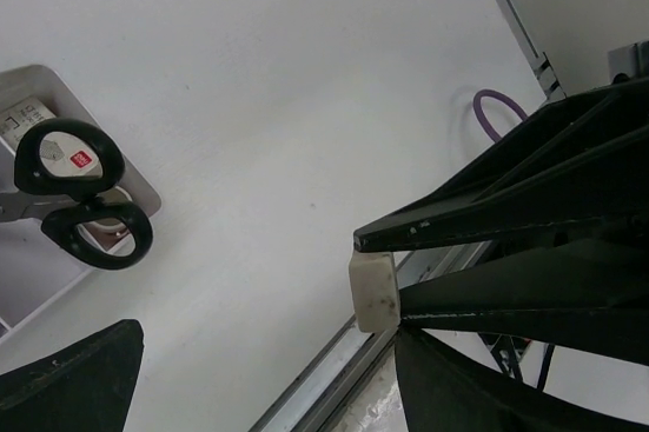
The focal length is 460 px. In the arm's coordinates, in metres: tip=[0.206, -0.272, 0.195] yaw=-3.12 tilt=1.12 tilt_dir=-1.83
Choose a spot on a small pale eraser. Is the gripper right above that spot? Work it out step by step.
Small pale eraser: pixel (372, 271)
Going straight down, the gripper lands at: (140, 342)
Gap right in the picture ≈ 0.011 m
Gap up in the picture ≈ 0.016 m
Picture right, in the arm's axes = (cos(yaw), sin(yaw)) = (cos(-3.12), sin(-3.12)) = (-1.000, -0.022)
Picture up, in the arm's axes = (-sin(yaw), cos(yaw)) = (0.022, -1.000)
Move = gap right × picture right + gap up × picture up = 0.011 × (-1.000, -0.022) + 0.016 × (0.022, -1.000) = (-0.011, -0.016) m
New position = tip + move = (0.206, -0.272) + (-0.011, -0.016) = (0.195, -0.288) m
Distance to move = √((-0.011)² + (-0.016)²) = 0.019 m
Lined up (within 0.02 m)? 0.019 < 0.02, so yes
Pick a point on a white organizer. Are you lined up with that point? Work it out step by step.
White organizer: pixel (8, 265)
Going straight down, the gripper lands at: (140, 342)
Gap right in the picture ≈ -0.079 m
Gap up in the picture ≈ 0.043 m
Picture right, in the arm's axes = (cos(yaw), sin(yaw)) = (cos(-3.12), sin(-3.12)) = (-1.000, -0.022)
Picture up, in the arm's axes = (-sin(yaw), cos(yaw)) = (0.022, -1.000)
Move = gap right × picture right + gap up × picture up = -0.079 × (-1.000, -0.022) + 0.043 × (0.022, -1.000) = (0.080, -0.041) m
New position = tip + move = (0.206, -0.272) + (0.080, -0.041) = (0.286, -0.313) m
Distance to move = √(0.080² + (-0.041)²) = 0.090 m
Lined up (within 0.02 m)? 0.090 ≥ 0.02, so no
